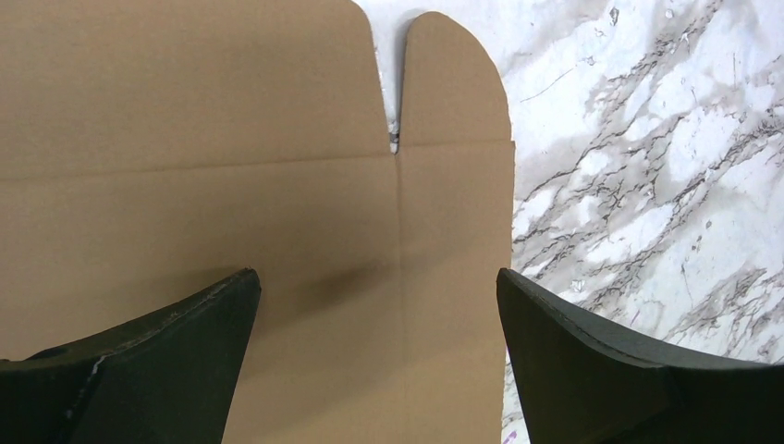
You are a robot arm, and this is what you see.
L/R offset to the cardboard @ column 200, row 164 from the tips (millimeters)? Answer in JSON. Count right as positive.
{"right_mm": -62}

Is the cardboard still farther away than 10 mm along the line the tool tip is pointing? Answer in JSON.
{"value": true}

